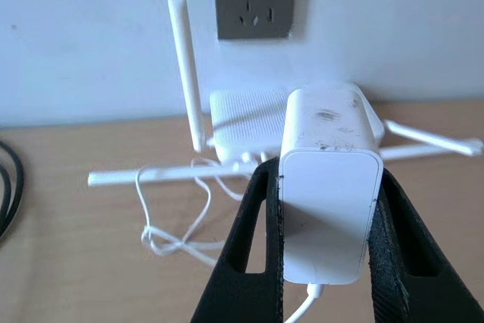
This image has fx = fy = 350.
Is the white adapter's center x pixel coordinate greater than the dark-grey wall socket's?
yes
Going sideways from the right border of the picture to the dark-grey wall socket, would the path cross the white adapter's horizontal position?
yes
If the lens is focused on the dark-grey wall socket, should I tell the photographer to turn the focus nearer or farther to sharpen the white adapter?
nearer
